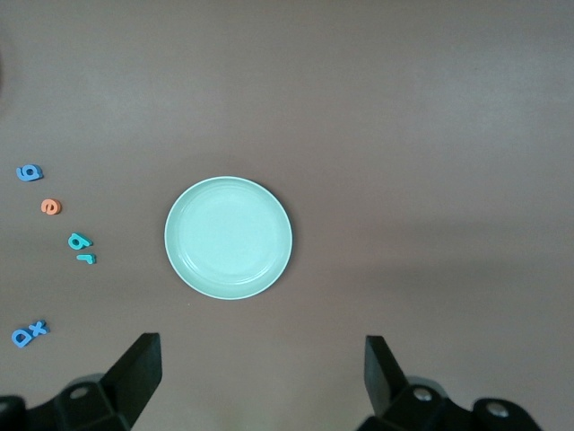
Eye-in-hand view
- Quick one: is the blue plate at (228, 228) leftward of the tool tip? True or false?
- True.
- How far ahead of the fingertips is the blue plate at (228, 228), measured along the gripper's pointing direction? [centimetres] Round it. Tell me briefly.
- Looks like 40 centimetres.
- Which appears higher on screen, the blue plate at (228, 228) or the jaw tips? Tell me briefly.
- The blue plate at (228, 228) is higher in the photo.
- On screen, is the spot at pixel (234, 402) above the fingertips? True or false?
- False.
